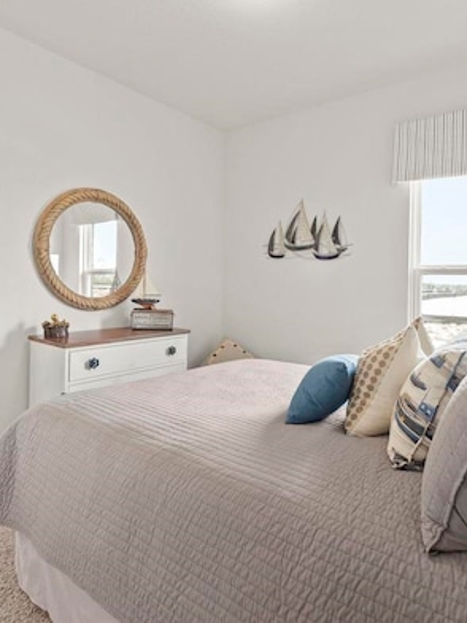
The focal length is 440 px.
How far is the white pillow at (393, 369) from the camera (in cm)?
137.5
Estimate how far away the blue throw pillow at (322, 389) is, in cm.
148.0
